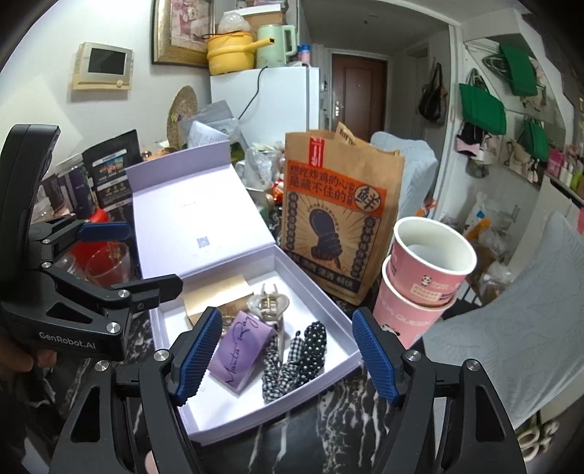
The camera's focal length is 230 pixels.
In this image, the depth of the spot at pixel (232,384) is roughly 219 millimetres.
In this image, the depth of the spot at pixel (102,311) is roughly 82 millimetres.
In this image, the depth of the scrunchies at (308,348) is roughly 250 millimetres.
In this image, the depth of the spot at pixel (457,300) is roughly 1013 millimetres.
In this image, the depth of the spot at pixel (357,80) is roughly 2719 millimetres.
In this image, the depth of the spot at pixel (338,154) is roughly 239 millimetres.
